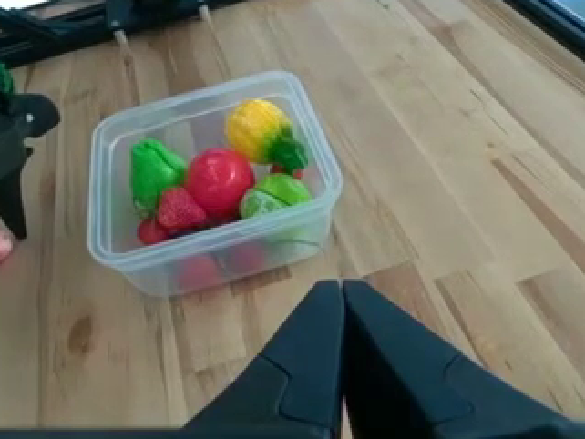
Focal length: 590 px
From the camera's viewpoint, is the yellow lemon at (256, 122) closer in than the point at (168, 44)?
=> Yes
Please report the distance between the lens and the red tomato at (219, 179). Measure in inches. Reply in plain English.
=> In this image, the depth of the red tomato at (219, 179) is roughly 16.9in.
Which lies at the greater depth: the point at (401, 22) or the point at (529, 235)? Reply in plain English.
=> Of the point at (401, 22) and the point at (529, 235), the camera is farther from the point at (401, 22).
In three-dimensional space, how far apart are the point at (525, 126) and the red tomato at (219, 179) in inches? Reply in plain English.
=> As the crow flies, the point at (525, 126) to the red tomato at (219, 179) is 10.0in.
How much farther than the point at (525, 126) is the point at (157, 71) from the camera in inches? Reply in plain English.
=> The additional distance from the camera to the point at (157, 71), beyond the point at (525, 126), is 6.0in.
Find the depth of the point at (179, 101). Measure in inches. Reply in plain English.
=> The point at (179, 101) is at a depth of 18.8in.
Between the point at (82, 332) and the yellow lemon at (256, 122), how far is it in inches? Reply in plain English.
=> The Euclidean distance from the yellow lemon at (256, 122) to the point at (82, 332) measures 7.7in.
